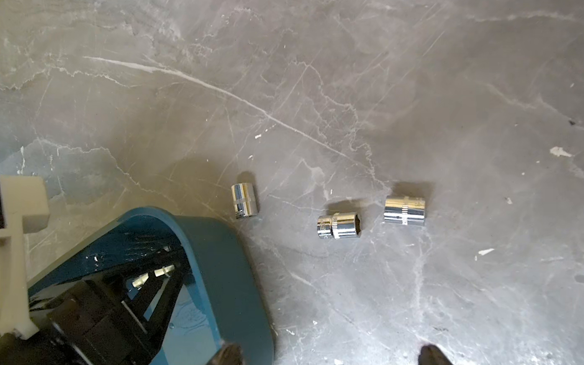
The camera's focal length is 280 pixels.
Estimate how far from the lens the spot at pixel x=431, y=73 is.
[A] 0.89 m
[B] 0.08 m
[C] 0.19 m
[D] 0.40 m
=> [C] 0.19 m
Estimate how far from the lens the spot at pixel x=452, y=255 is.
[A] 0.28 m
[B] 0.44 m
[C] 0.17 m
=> [C] 0.17 m
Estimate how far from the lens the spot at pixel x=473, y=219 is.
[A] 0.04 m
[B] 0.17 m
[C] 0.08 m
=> [B] 0.17 m
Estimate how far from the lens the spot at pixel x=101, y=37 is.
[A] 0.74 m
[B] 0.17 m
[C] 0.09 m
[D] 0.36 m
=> [D] 0.36 m
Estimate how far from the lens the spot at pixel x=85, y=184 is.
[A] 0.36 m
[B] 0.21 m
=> [A] 0.36 m
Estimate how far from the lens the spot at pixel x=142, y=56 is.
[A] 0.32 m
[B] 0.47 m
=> [A] 0.32 m
